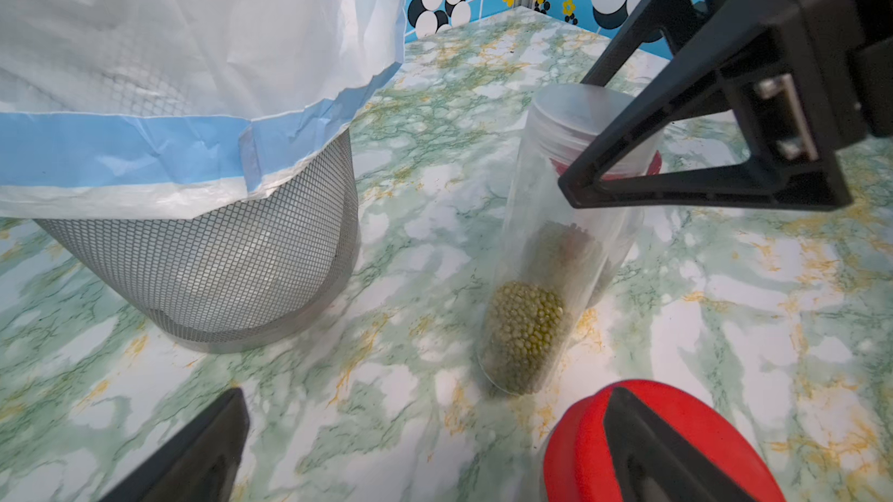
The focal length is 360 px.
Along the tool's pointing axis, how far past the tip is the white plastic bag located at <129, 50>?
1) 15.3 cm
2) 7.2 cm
2
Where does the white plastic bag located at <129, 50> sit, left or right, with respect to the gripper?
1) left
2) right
1
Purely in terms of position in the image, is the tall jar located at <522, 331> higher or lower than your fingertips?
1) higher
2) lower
1
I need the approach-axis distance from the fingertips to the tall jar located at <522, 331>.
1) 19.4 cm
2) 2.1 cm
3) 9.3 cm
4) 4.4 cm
3
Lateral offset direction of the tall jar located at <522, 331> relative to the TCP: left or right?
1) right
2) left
1
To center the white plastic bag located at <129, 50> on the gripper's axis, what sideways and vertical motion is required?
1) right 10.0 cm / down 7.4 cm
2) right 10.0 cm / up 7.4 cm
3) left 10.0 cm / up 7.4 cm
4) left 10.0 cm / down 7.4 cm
3
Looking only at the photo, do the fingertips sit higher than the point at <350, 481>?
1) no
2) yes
2
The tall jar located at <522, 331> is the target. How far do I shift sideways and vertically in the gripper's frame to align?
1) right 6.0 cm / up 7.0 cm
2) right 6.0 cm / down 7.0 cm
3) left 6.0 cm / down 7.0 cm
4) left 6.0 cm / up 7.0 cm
2
